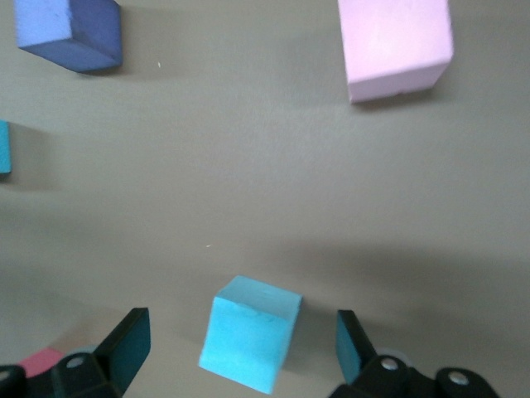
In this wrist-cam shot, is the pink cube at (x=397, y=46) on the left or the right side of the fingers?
right

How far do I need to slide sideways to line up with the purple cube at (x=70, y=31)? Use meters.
left by 0.152

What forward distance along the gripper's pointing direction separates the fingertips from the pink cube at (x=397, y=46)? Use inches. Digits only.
2.1

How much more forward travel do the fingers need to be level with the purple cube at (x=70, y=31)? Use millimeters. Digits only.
125

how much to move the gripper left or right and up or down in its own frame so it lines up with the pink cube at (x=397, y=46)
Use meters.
right by 0.094 / up by 0.152

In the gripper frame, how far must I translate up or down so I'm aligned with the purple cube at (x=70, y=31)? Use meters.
up by 0.187

